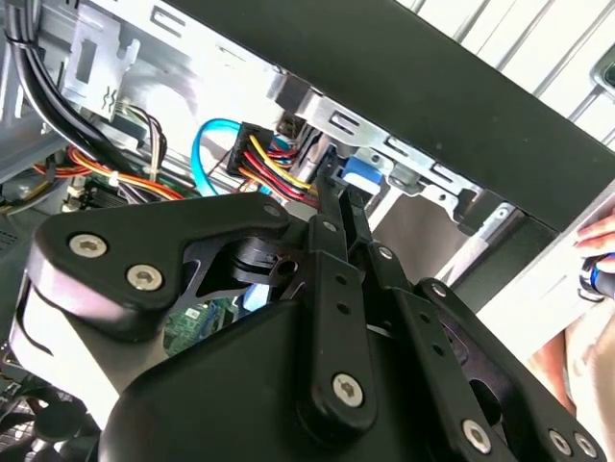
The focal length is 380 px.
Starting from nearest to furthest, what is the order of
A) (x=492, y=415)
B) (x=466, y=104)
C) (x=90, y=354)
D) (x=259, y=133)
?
(x=90, y=354)
(x=492, y=415)
(x=466, y=104)
(x=259, y=133)

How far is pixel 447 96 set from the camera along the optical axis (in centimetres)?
13.2

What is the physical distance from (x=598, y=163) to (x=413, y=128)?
2.89 inches

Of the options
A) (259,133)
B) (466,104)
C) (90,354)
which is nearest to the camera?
(90,354)

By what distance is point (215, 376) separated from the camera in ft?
0.207

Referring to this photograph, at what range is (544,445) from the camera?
0.249 feet

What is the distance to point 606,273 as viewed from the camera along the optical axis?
0.345 metres

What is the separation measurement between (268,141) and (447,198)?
0.272ft

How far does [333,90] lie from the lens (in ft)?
0.435

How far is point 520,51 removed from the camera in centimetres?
28.7

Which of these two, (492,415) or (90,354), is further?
(492,415)

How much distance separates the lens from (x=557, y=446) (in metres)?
0.076

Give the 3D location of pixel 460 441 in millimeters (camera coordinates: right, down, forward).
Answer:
(26, 35, 63)

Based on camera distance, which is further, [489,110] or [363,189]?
[363,189]

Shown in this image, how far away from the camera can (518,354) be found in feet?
1.450

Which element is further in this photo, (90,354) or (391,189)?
(391,189)

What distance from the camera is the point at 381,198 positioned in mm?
177

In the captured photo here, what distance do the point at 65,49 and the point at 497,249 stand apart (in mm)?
316

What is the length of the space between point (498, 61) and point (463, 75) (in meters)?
0.201

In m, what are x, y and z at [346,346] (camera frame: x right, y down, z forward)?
(0.008, 0.023, 0.073)

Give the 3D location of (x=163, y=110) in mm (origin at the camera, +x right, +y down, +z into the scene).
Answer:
(-117, -97, 309)

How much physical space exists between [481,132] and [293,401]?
11.8 centimetres

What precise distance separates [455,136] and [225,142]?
223 mm
